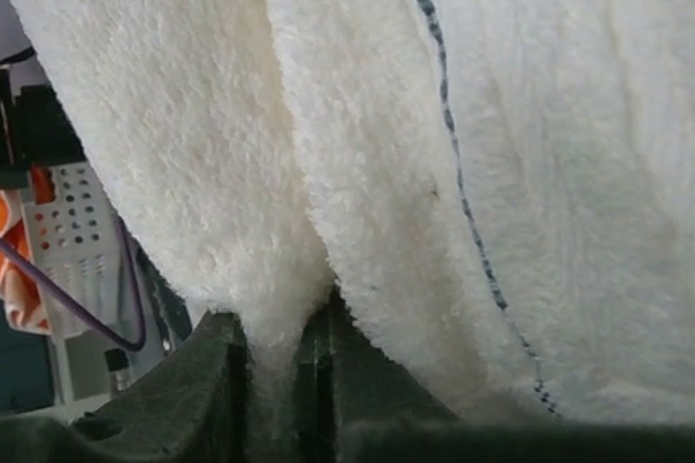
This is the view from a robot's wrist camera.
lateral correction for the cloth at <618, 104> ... right 3.7 cm
